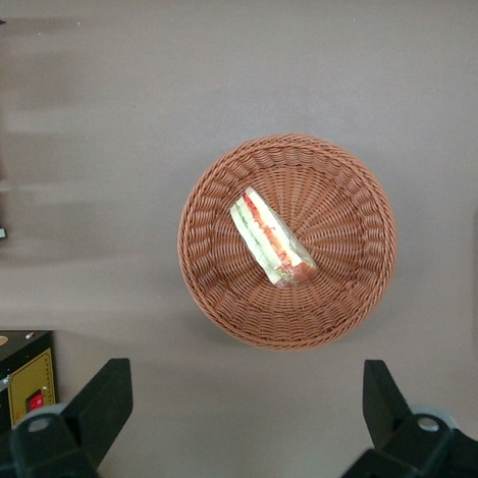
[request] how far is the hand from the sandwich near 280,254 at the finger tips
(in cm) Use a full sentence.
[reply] The gap between the jaw tips and the sandwich near 280,254 is about 30.6 centimeters.
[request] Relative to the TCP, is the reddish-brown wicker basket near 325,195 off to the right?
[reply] yep
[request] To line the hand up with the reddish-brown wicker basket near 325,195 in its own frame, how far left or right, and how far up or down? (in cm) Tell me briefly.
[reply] It's 7.9 centimeters right and 4.7 centimeters up.
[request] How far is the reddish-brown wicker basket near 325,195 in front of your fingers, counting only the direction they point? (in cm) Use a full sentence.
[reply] The approach depth from the fingertips to the reddish-brown wicker basket near 325,195 is about 41.1 centimeters.
